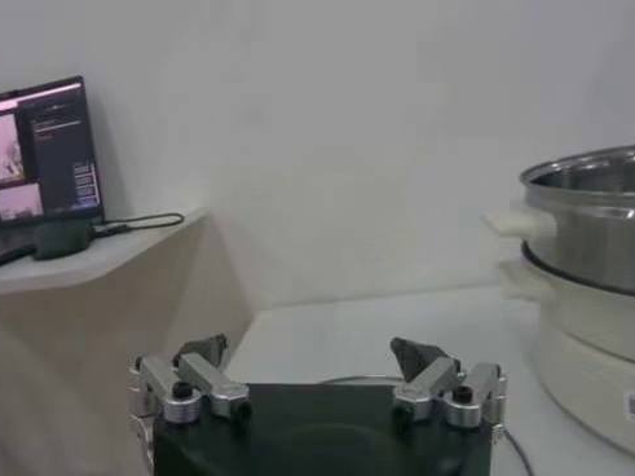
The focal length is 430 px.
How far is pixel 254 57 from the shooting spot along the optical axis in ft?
2.27

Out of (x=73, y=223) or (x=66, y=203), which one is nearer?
(x=73, y=223)

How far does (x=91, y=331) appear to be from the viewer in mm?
847

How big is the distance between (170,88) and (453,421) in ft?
2.35

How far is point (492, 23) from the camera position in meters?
0.65

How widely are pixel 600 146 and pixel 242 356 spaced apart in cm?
63.2

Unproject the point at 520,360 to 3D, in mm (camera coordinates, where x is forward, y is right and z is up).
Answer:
(512, 239, -144)

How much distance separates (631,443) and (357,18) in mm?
621

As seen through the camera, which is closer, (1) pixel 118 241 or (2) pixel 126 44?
(1) pixel 118 241

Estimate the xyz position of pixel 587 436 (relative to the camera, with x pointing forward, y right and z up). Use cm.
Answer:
(38.5, 23.8, -17.5)

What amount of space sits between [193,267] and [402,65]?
50.2 centimetres

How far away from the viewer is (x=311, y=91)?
0.69m

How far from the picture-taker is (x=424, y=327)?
2.052ft

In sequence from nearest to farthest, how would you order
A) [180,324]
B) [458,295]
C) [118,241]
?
[118,241], [458,295], [180,324]

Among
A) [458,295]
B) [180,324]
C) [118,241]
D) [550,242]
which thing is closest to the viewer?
[550,242]

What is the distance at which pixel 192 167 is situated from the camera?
0.74 meters

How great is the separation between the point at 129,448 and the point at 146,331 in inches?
11.68

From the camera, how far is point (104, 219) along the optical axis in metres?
0.73

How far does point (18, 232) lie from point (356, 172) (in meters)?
0.58

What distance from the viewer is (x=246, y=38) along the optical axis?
26.97 inches

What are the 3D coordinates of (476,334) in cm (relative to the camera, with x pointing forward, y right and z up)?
(58.4, 21.4, -13.0)

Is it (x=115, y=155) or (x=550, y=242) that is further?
(x=115, y=155)

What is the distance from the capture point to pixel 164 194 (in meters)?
0.76
